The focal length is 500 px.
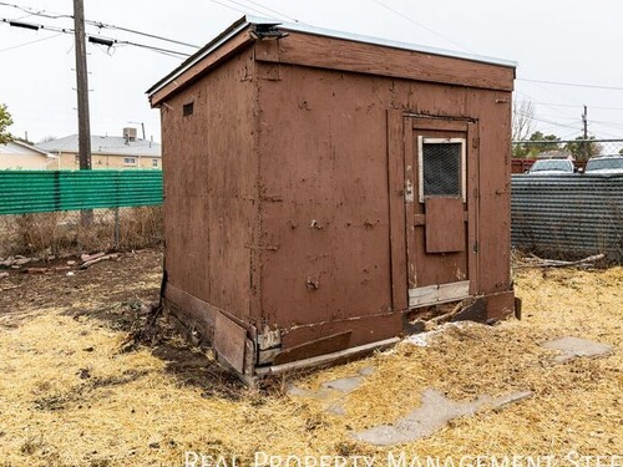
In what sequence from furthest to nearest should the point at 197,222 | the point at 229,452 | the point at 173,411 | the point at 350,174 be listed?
the point at 197,222
the point at 350,174
the point at 173,411
the point at 229,452

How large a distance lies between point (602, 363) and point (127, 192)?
10.2 meters

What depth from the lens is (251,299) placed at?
4158 millimetres

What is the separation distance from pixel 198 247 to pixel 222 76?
181 centimetres

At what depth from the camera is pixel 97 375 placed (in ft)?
14.7

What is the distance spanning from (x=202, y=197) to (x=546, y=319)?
4.15 meters

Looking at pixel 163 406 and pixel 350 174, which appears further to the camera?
pixel 350 174

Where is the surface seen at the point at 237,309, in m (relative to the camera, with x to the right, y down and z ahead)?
(-0.65, 0.67, 4.45)

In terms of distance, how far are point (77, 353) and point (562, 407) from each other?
4386 mm

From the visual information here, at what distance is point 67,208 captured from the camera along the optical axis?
34.2 feet

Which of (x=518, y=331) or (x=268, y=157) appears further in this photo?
(x=518, y=331)

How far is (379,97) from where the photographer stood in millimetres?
4601

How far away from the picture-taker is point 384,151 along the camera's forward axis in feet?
15.3

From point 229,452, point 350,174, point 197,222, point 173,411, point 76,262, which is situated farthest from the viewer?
point 76,262

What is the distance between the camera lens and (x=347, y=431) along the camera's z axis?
3343 mm

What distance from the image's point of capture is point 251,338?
4.14 meters

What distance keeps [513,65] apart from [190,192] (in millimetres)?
3838

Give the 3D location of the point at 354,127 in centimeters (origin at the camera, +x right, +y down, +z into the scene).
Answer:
(39, -95, 449)

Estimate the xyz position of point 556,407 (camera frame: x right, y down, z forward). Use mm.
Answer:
(1725, 1227, 3532)

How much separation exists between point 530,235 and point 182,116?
7.19m

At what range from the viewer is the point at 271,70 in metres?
4.03

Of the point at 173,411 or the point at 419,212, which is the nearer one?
the point at 173,411

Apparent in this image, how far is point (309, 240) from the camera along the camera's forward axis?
14.1 ft
